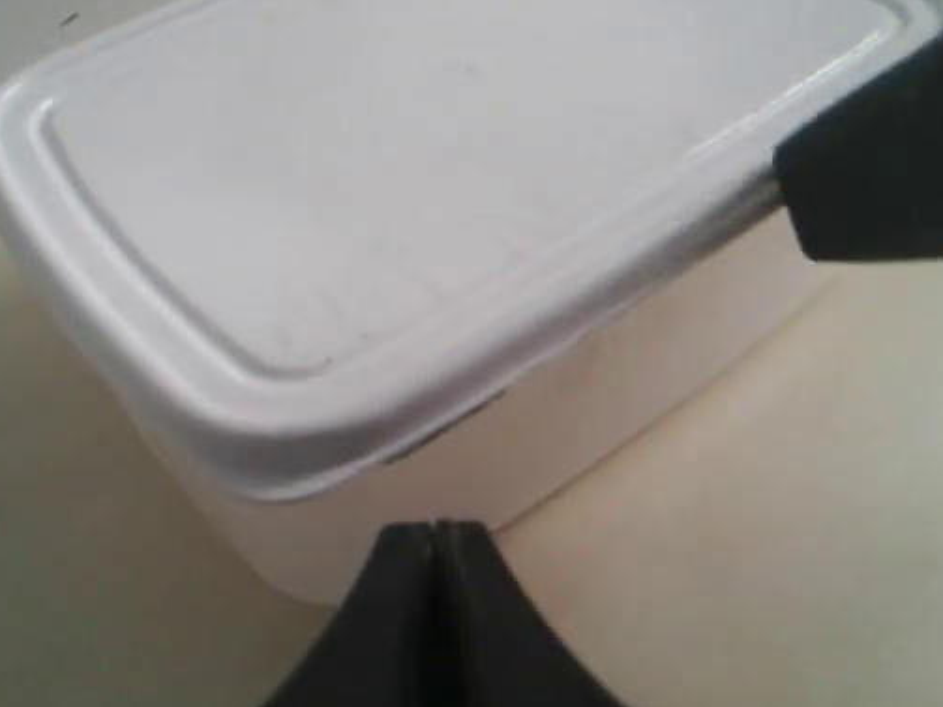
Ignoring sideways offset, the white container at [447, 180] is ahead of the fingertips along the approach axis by 2 in.
